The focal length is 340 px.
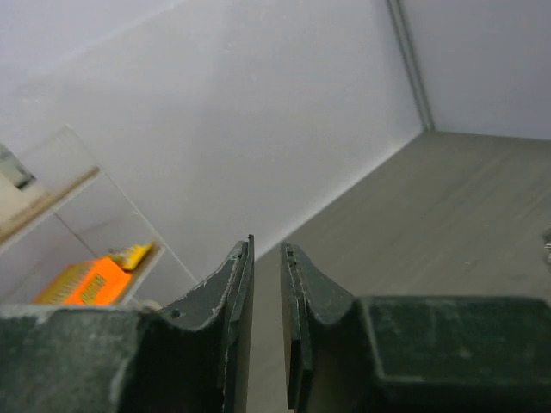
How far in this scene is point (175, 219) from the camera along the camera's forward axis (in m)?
0.771

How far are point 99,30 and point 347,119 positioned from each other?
0.594 meters

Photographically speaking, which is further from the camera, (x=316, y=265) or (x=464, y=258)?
(x=316, y=265)

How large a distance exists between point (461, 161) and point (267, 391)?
644 mm

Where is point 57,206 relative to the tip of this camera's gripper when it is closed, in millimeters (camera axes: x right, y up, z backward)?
(-289, 20, -297)

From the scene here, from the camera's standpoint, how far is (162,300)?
81.5cm

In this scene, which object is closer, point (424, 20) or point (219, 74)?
point (219, 74)

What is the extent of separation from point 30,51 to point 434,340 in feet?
2.499

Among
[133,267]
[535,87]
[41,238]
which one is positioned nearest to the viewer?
[133,267]

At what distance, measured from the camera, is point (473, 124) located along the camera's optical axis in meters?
0.875

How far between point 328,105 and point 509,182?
1.443ft

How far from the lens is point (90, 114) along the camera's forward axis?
0.645 m

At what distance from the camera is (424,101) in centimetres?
95.9

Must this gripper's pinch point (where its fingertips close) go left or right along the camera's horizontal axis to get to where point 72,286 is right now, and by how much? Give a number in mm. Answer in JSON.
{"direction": "left", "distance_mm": 300}

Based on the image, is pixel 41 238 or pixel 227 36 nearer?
pixel 41 238

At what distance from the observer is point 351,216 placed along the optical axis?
81.1 centimetres

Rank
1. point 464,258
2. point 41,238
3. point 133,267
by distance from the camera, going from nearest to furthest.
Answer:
point 133,267 < point 464,258 < point 41,238

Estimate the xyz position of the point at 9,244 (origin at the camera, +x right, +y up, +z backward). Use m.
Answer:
(-0.311, -0.042, -0.389)

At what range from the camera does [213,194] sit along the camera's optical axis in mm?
794

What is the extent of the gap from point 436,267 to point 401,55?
2.033 feet

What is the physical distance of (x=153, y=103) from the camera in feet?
2.260

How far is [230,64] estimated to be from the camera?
73.4 cm

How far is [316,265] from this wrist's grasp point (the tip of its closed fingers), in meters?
0.598

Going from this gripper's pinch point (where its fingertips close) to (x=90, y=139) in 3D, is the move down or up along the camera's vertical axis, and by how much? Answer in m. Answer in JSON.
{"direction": "up", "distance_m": 0.152}

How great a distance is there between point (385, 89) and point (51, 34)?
0.771 meters

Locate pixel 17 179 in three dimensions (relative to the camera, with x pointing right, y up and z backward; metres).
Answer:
(-0.378, 0.042, -0.488)

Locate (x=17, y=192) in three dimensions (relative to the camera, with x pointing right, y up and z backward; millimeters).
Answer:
(-372, 23, -481)
